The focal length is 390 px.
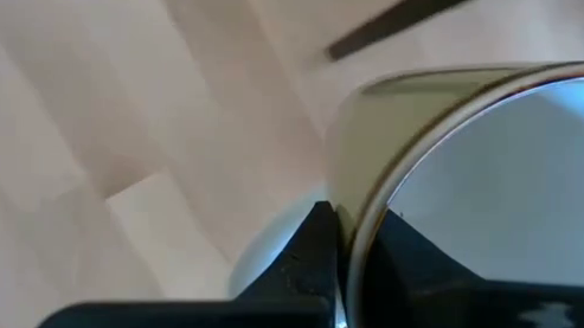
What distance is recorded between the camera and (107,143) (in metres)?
0.237

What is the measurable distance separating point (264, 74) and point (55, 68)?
12.4 centimetres

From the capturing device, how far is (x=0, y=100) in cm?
22.4

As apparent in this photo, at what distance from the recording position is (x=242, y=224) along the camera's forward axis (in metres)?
0.258

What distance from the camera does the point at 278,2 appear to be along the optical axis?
0.246m

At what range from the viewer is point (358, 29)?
10.10 inches

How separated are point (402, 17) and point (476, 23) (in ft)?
0.193

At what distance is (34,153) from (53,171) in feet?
0.048

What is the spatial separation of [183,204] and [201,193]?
14 millimetres

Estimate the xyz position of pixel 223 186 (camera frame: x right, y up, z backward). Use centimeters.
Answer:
(-4.5, -1.5, -25.3)

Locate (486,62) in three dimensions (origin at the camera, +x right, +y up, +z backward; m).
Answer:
(0.142, 0.075, -0.277)

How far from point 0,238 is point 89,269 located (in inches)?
2.10

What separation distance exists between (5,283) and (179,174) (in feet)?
0.404

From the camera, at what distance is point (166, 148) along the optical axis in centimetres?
24.4

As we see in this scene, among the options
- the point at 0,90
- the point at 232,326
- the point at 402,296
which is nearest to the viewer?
the point at 232,326

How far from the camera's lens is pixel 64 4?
8.84 inches

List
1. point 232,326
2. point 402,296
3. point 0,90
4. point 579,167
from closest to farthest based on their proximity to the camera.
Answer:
point 232,326
point 402,296
point 579,167
point 0,90

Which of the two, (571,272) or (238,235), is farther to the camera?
(238,235)

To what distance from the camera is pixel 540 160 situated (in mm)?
113

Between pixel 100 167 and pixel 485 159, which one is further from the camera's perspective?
pixel 100 167

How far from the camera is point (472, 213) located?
0.119 meters

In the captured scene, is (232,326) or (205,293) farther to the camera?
(205,293)

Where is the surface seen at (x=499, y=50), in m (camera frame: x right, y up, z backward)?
(0.152, 0.084, -0.277)
